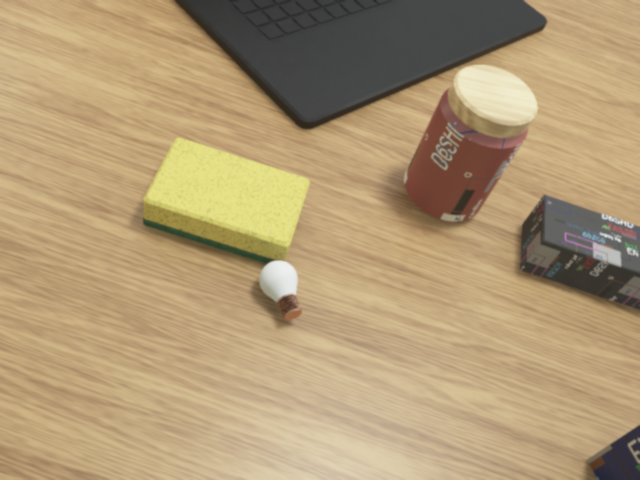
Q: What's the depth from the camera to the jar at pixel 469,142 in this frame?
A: 43.8 cm.
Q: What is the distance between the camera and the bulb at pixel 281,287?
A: 41.1 cm.
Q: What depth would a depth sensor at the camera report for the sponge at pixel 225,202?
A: 43.2 cm.
